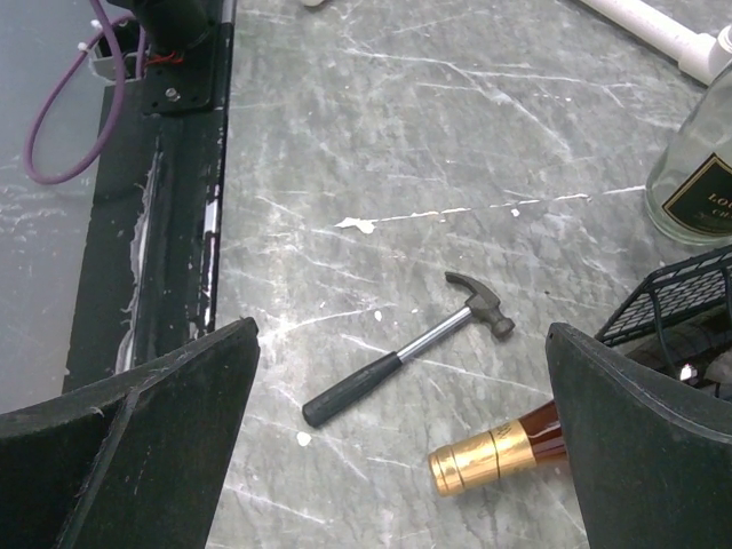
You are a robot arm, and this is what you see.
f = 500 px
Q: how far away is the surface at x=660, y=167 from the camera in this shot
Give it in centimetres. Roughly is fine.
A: 34 cm
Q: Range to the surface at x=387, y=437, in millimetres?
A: 360 mm
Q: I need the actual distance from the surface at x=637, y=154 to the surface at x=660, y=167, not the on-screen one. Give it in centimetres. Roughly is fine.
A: 7 cm
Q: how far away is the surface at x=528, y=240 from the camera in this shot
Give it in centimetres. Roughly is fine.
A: 39 cm
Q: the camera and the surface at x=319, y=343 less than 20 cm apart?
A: No
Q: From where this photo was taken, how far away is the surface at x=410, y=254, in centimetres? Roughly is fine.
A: 41 cm
